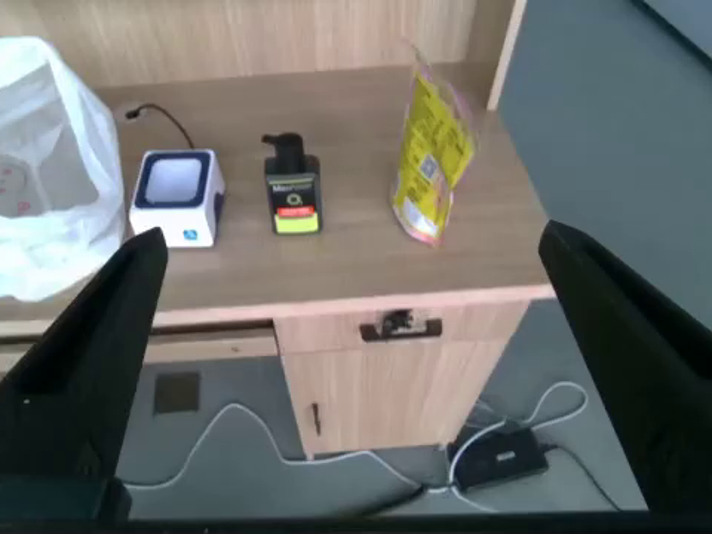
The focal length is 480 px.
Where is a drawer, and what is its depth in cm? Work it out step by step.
Pixel: (478, 321)
Edges: (278, 335), (520, 320)
Size in pixels = √((520 − 278)² + (335 − 320)²) = 242 px
True size ≈ 30.4 cm
Depth = focal length × true size / size in pixels = 480 × 30.4 / 242 = 60.3 cm
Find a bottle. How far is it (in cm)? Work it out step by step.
Pixel: (292, 169)
Edges: (266, 184), (318, 182)
Size in pixels = √((318 − 266)² + (184 − 182)²) = 52 px
True size ≈ 5.6 cm
Depth = focal length × true size / size in pixels = 480 × 5.6 / 52 = 51.7 cm
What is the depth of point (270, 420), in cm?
113.0
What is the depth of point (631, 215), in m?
1.58
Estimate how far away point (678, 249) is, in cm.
149.1
